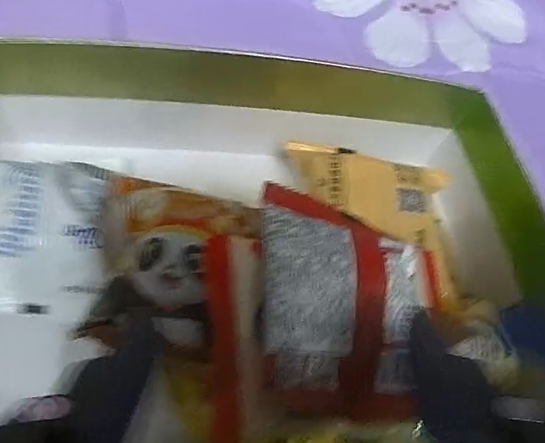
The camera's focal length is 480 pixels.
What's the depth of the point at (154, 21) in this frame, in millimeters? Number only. 320
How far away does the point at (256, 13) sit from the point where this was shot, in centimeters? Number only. 35.5
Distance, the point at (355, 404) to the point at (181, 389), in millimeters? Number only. 75
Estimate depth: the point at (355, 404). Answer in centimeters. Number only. 13.4
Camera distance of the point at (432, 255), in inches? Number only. 7.6
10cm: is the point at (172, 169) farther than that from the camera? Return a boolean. true
